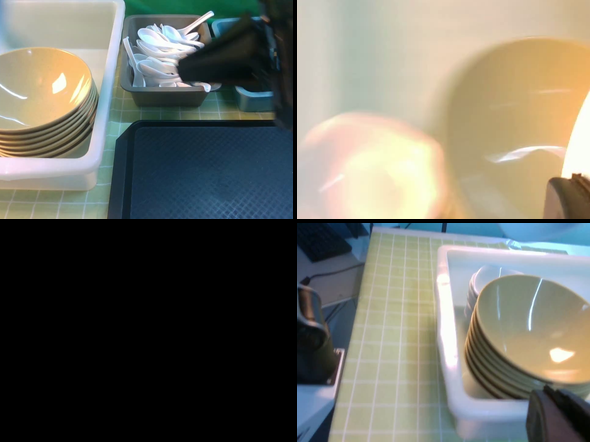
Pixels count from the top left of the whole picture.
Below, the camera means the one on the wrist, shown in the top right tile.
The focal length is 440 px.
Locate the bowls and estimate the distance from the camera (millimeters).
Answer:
(515, 115), 384 millimeters

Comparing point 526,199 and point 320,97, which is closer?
point 526,199

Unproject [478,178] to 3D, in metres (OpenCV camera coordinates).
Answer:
(0.028, 0.055, 0.351)

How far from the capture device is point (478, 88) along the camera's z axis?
36.4 cm

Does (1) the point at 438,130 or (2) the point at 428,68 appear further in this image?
(2) the point at 428,68

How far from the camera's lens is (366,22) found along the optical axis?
0.586 m

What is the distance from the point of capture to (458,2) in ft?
1.986

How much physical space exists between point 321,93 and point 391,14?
0.544ft

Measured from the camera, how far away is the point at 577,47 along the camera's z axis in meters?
0.386

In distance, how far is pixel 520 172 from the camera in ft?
1.241

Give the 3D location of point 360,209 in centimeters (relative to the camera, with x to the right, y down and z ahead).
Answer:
(-7.4, 8.9, 39.0)

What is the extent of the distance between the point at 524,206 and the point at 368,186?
142 mm

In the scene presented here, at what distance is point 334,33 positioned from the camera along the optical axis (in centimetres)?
56.2

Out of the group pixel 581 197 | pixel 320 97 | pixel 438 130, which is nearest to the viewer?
pixel 581 197

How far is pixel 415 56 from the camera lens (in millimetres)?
564

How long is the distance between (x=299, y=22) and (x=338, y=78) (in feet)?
0.344

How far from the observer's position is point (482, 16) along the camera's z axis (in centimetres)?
59.7

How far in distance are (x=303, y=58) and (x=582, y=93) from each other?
0.277 meters
